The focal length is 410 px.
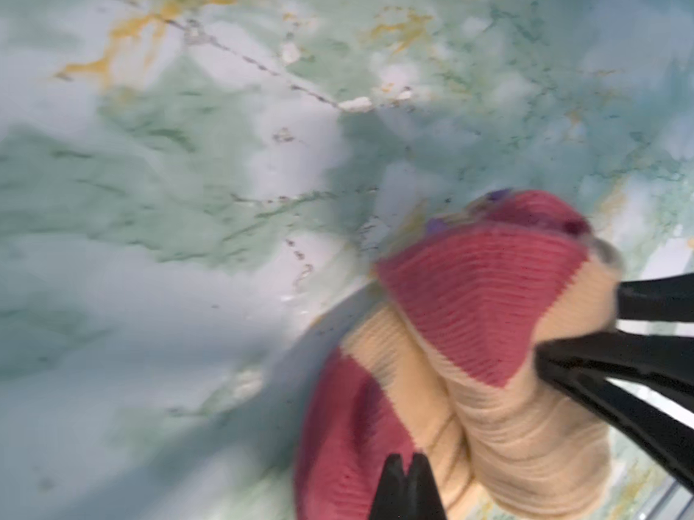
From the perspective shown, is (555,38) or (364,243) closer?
(364,243)

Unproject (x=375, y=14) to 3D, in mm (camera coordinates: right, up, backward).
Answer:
(9, 67, -116)

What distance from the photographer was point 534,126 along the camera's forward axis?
0.151 metres

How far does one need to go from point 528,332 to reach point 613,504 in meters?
0.194

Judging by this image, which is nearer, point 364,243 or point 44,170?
point 44,170

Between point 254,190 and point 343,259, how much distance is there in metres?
0.031

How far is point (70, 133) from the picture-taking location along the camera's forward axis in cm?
9.1

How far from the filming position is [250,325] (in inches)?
4.42

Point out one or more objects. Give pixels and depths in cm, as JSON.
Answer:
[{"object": "cream fabric", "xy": [508, 419], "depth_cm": 11.0}]

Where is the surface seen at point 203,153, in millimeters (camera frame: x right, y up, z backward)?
(-33, 24, -101)

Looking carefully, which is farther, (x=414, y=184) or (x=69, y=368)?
(x=414, y=184)

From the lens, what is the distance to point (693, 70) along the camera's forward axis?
204 millimetres

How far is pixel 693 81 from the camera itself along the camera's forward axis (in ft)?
0.673

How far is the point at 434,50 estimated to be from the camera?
0.414 feet

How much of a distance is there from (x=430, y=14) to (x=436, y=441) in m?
0.126

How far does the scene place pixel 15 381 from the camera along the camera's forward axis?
9.3cm

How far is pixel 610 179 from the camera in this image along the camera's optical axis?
17.9 centimetres

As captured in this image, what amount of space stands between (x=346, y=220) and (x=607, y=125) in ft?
0.457
